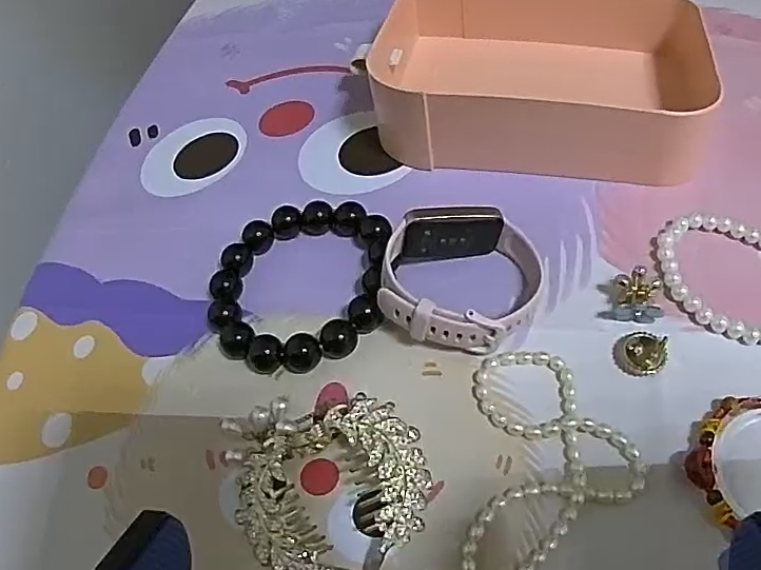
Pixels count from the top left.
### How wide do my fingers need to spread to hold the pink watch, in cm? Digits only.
7

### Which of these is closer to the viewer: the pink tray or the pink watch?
pink watch

